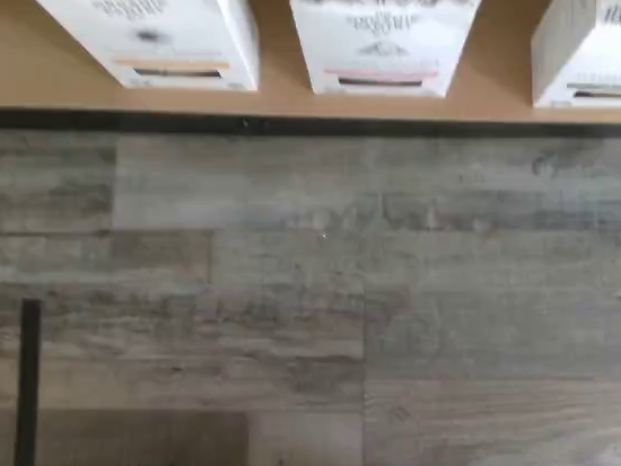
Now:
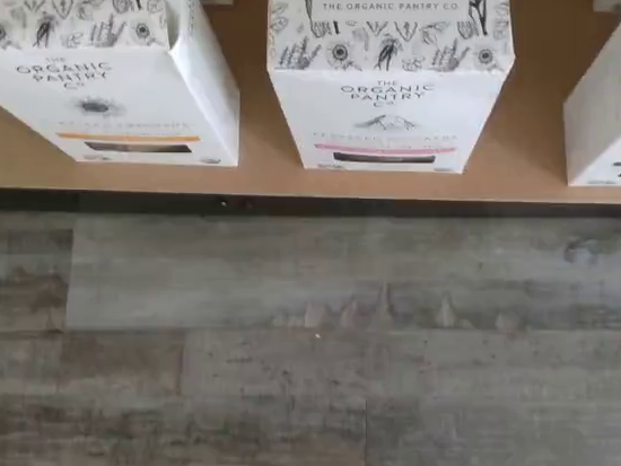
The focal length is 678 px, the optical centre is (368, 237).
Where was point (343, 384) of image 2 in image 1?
[345, 274]
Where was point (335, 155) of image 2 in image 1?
[340, 79]
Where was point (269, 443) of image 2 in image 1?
[285, 322]
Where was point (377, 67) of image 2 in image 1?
[376, 2]
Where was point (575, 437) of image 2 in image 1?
[535, 316]
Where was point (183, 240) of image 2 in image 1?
[209, 156]
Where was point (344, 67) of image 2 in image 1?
[350, 1]
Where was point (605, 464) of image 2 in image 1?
[559, 337]
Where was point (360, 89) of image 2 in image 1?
[362, 19]
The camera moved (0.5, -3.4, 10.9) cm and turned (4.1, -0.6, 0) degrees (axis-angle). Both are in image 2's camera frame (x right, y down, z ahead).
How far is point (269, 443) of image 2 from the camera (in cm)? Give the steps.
Same point in image 1: (285, 322)
Lens distortion: small
With the camera's turn undone = (285, 322) rotated by (-4.1, 0.6, 0) degrees = (291, 372)
Parallax in y = 372 - 443 = -71 px
Pixels from centre = 372 - 237 = 135 px
Depth = (focal length * move down - pixels from centre * move ahead) / parallax = (678 * (-3.4) - 135 * 10.9) / (-71) = (-2305.2 - 1471.5) / (-71) = -3776.7 / (-71) = 53.2 cm
